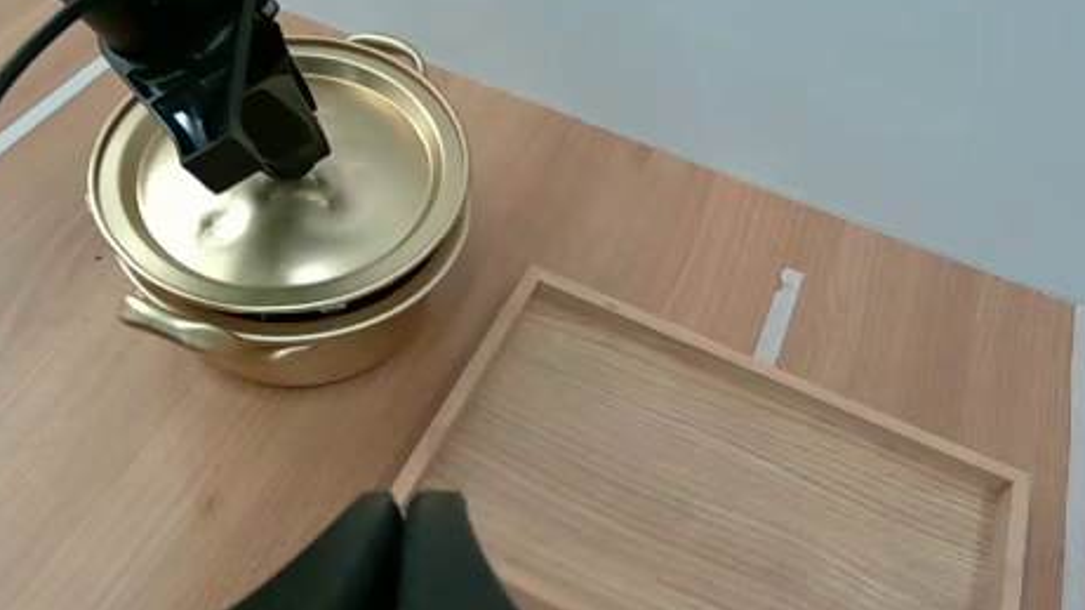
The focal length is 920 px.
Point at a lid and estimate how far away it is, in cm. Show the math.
Pixel: (267, 246)
Endpoints: (113, 248), (457, 120)
Size in the image = sqrt((457 - 113)^2 + (248 - 120)^2) = 367 px
Real size: about 17.3 cm
Depth = focal length * real size / size in the image = 920 * 17.3 / 367 = 43.4 cm
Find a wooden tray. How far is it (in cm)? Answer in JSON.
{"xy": [791, 557], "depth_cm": 40.3}
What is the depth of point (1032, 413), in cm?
47.5
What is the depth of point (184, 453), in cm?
41.7
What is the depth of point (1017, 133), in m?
0.470
